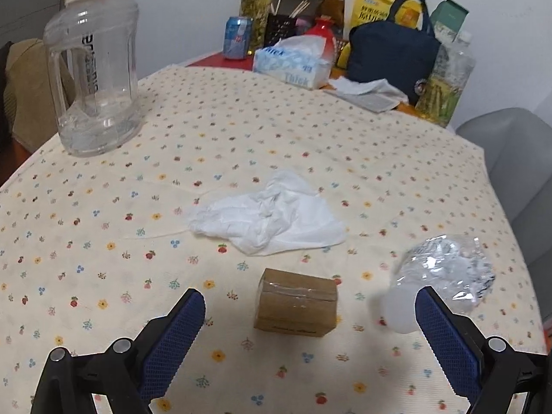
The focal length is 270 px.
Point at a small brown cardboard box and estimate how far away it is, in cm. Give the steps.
Location: (295, 305)
Endpoints: (258, 298), (336, 309)
Size in pixels = sqrt((336 - 258)^2 + (309 - 298)^2) = 79 px
Actual size: about 4.5 cm
Depth = focal length * actual size / size in pixels = 270 * 4.5 / 79 = 15.4 cm
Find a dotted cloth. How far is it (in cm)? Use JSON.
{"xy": [82, 250], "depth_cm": 15.3}
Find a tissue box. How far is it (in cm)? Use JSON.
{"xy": [295, 67], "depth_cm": 43.8}
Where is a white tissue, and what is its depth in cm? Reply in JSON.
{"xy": [283, 217], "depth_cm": 20.0}
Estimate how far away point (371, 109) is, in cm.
45.3
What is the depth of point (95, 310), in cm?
12.8
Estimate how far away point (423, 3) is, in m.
0.499
